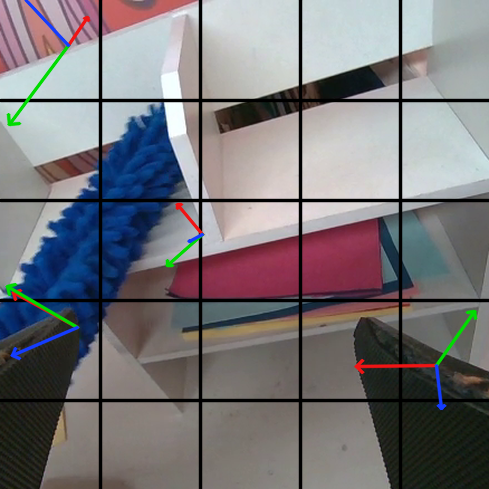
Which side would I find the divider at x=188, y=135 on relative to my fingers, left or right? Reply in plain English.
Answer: For the divider at x=188, y=135, it's left.
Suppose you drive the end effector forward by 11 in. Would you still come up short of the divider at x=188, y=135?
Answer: no
